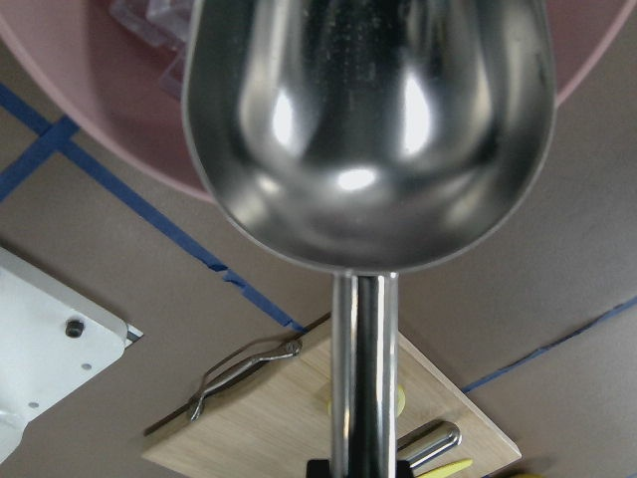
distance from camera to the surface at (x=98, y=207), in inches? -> About 10.5 in.
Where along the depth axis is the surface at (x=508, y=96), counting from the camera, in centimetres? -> About 12.2 cm.
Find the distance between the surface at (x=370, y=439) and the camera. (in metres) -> About 0.105 m.
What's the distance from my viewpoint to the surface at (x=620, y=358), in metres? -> About 0.453 m.
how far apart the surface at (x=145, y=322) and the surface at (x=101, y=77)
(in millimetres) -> About 211 mm.
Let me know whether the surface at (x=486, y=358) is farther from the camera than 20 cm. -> Yes.
